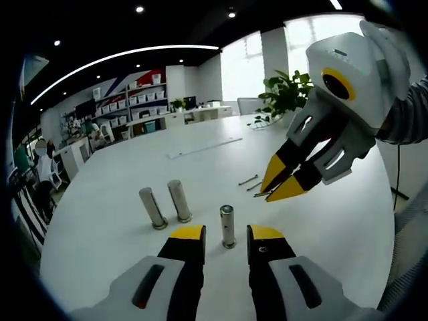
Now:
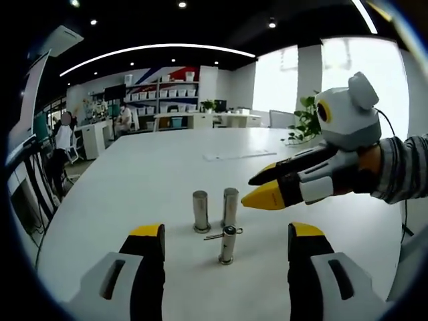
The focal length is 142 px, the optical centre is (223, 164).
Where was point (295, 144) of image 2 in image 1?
[264, 127]
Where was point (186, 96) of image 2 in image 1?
[156, 99]
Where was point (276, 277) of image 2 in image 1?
[237, 268]
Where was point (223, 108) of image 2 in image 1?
[193, 105]
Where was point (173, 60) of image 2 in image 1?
[138, 66]
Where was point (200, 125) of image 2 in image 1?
[172, 125]
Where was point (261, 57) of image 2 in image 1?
[225, 48]
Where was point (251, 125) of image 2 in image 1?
[222, 116]
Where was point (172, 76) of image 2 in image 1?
[139, 82]
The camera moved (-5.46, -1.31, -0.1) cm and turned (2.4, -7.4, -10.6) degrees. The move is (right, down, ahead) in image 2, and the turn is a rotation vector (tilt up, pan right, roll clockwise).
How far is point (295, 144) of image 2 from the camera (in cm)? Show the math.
Same point in image 1: (264, 127)
Lens distortion: too large to triangulate
Depth ~ 75.2 cm
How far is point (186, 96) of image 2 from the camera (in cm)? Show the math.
Same point in image 1: (156, 99)
Lens distortion: too large to triangulate
Depth ~ 473.2 cm
